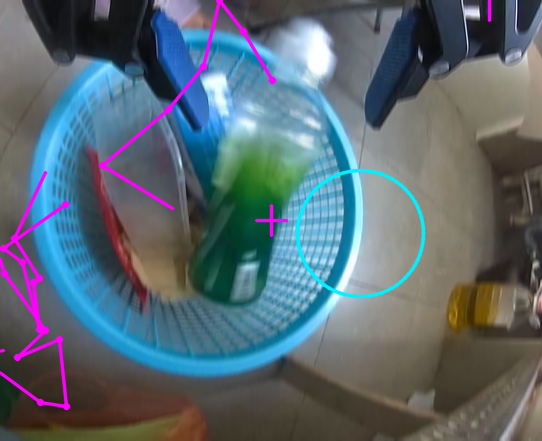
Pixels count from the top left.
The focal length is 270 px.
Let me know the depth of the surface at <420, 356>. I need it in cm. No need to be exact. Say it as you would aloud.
sixty centimetres
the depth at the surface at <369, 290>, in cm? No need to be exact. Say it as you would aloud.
fifty-three centimetres
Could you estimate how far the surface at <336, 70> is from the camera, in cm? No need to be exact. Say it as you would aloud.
fifty-four centimetres
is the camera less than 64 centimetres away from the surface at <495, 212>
no
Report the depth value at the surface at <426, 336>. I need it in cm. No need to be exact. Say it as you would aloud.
sixty-one centimetres
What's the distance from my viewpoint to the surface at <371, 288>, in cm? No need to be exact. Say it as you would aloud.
fifty-three centimetres
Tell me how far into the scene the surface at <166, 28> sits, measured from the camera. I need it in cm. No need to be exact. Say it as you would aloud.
six centimetres
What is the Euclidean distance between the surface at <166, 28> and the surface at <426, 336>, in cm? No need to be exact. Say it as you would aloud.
eighty-one centimetres
